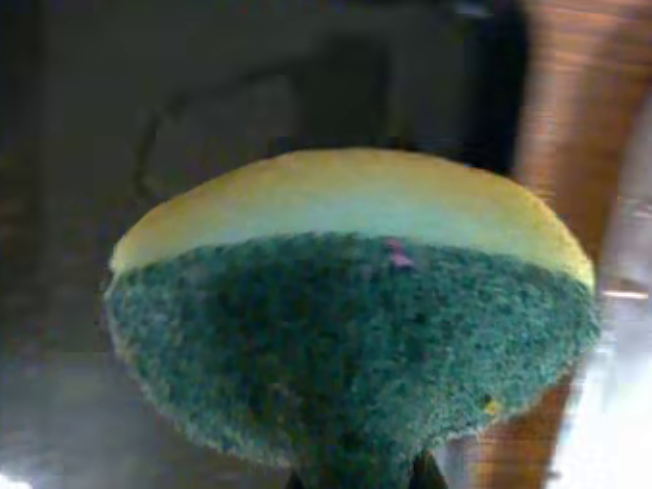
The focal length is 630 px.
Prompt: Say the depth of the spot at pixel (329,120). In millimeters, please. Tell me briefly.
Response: Maybe 203 millimetres.

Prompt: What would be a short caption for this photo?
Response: A two-tone sponge pinched in a gripper

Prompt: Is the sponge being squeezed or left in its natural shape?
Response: It is being squeezed, pinched in at the bottom so that it fans out above.

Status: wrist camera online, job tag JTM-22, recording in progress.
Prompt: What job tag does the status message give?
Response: JTM-22

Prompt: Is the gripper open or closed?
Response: Closed on an object

